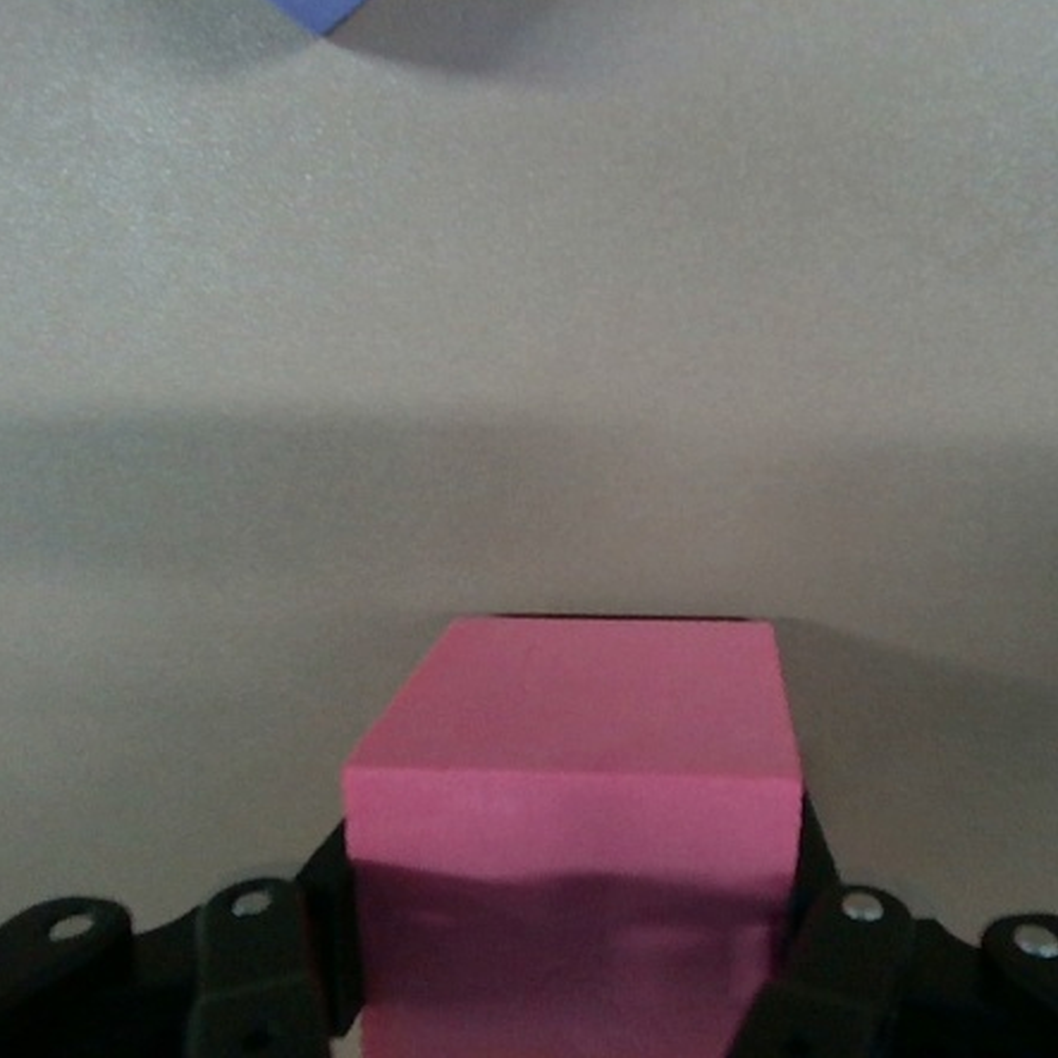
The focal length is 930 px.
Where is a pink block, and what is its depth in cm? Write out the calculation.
Pixel: (574, 789)
Edge pixels: (349, 838), (796, 838)
Size in the image = 796 - 349 = 447 px
Actual size ≈ 5.8 cm
Depth = focal length * actual size / size in the image = 930 * 5.8 / 447 = 12.1 cm
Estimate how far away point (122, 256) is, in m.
0.173
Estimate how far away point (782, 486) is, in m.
0.176
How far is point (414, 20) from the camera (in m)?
0.163
